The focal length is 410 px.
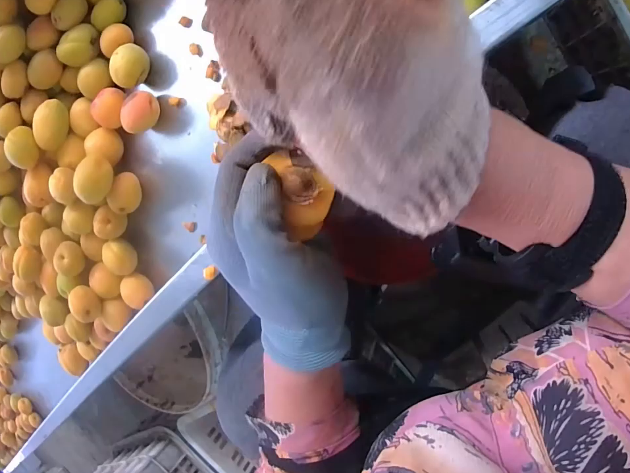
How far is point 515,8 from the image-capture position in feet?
0.66

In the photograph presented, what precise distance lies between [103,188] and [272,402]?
0.823ft

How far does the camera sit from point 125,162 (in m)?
0.40

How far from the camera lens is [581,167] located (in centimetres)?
12.6

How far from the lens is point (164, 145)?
0.37 metres

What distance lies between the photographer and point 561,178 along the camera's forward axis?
12.3cm

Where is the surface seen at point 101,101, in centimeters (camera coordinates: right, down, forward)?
(-21.7, -12.6, 34.7)

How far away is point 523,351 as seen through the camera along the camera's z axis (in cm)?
23.7

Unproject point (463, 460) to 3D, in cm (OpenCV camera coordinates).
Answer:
(7.7, 12.8, 19.2)

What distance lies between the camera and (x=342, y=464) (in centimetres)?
27.5

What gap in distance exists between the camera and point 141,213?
1.332ft

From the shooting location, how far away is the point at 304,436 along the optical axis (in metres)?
0.25

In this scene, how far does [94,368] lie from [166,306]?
0.20 meters

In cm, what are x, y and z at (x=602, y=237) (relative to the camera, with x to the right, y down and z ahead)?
(11.1, 0.2, 13.0)
